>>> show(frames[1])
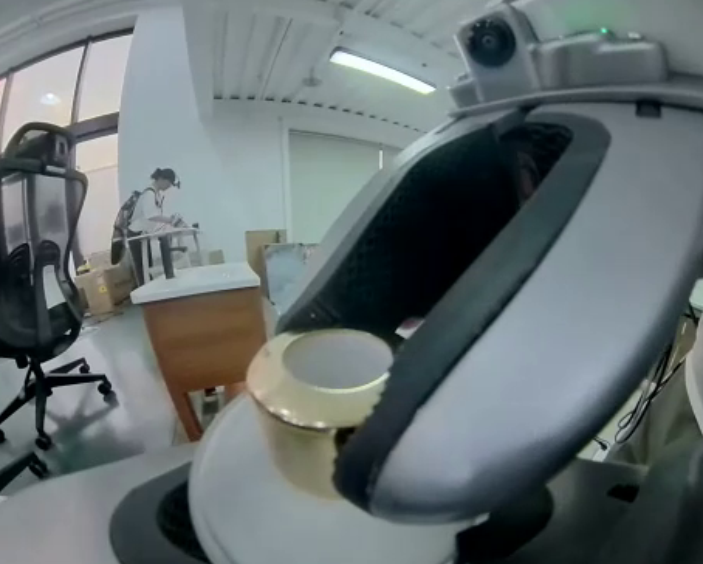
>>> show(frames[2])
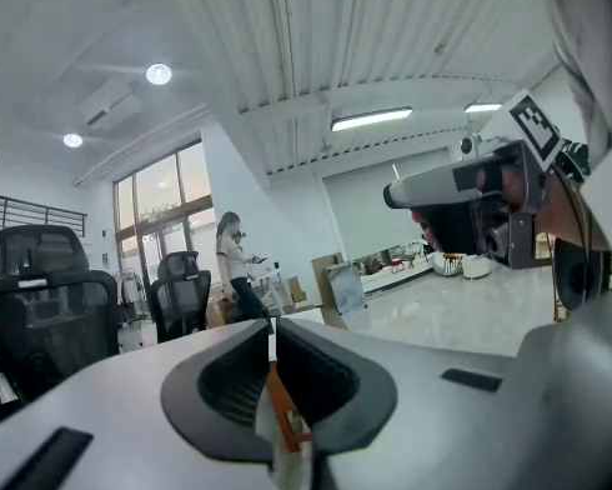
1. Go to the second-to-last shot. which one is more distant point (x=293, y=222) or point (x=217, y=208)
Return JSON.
{"answer": "point (x=293, y=222)"}
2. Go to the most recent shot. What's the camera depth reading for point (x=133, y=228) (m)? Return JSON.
{"answer_m": 4.10}
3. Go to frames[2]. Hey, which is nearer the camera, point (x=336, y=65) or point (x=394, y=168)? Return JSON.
{"answer": "point (x=336, y=65)"}
